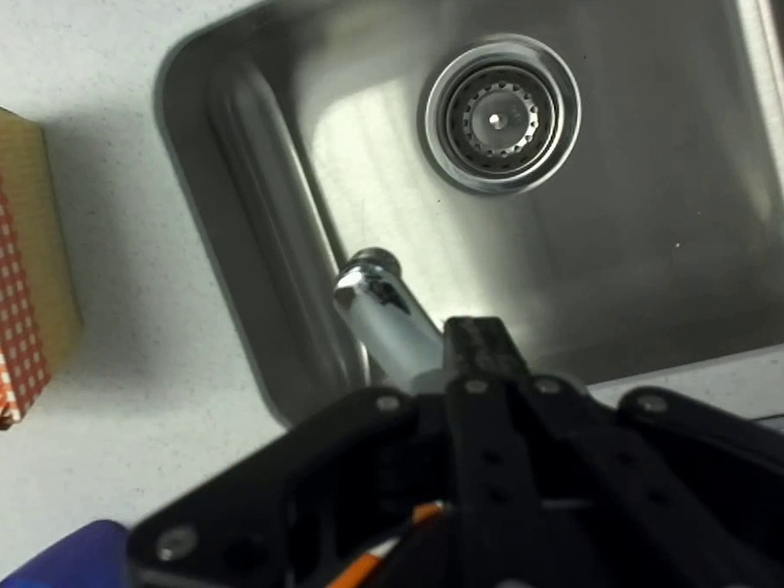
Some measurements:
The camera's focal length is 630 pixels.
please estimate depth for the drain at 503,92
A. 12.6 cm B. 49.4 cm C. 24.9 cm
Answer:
B. 49.4 cm
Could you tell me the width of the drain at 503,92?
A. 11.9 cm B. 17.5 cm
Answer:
A. 11.9 cm
